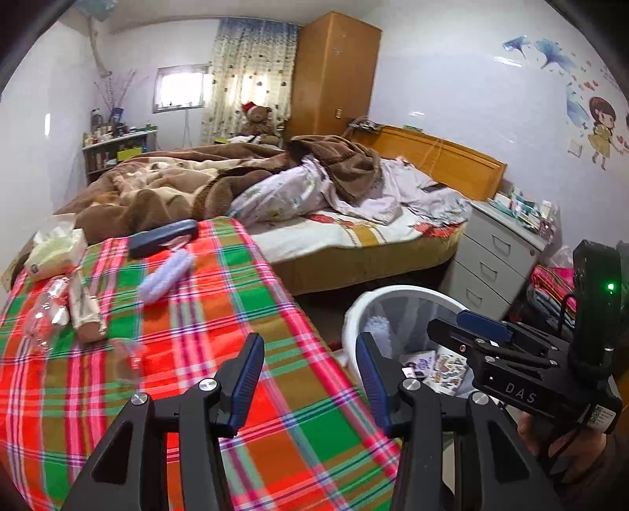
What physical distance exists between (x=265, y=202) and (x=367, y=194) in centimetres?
52.2

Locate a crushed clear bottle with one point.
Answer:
[47,314]

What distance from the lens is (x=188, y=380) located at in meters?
0.20

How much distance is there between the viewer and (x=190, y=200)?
0.61 metres

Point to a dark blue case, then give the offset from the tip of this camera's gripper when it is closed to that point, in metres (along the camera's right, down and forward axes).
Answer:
(163,238), offset (-0.261, -0.102, 0.236)

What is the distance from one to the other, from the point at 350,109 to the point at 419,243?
5.512 feet

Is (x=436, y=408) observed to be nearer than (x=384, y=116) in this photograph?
Yes

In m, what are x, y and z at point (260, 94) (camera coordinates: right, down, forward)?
(-0.559, -1.953, 2.028)

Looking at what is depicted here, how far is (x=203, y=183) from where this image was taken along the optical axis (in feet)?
2.47

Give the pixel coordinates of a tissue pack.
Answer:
(53, 251)

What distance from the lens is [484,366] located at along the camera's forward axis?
4.02 inches

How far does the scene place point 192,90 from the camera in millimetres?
1753

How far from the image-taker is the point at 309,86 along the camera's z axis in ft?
5.69

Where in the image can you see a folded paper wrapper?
[85,306]

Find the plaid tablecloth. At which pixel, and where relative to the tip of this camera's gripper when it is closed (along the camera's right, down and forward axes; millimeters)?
[189, 353], offset (-131, 49, 96)

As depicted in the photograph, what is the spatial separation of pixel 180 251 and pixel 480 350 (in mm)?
380

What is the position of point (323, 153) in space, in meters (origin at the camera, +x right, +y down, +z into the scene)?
(0.048, -0.519, 0.930)

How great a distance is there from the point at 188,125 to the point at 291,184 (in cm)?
213.2

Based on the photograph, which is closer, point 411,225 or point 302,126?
point 411,225

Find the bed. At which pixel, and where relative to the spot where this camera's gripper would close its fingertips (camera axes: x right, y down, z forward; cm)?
(354, 232), offset (14.2, -18.1, 66.1)

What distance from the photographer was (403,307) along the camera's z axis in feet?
1.23

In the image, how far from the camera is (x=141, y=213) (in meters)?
0.49

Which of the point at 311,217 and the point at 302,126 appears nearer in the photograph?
the point at 311,217
